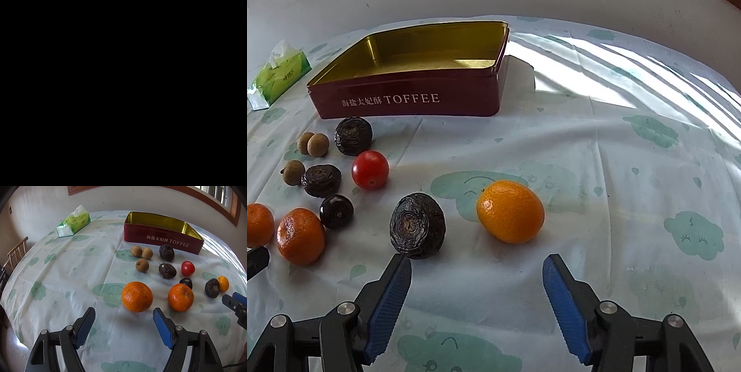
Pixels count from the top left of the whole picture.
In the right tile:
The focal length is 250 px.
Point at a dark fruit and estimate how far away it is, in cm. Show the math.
Position in the image: (416, 226)
Edges: (412, 193), (421, 258)
Size in pixels = sqrt((421 - 412)**2 + (258 - 193)**2) = 66 px
Real size ~ 3.9 cm
Distance = focal length * real size / size in pixels = 250 * 3.9 / 66 = 14.8 cm
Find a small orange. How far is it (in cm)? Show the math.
Position in the image: (509, 211)
Edges: (482, 191), (538, 232)
Size in pixels = sqrt((538 - 482)**2 + (232 - 191)**2) = 69 px
Real size ~ 4.1 cm
Distance = focal length * real size / size in pixels = 250 * 4.1 / 69 = 14.9 cm
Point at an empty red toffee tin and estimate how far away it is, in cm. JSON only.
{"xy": [414, 96], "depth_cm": 22.7}
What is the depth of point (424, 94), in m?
0.223
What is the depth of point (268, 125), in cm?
29.4
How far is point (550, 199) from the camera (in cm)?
17.3
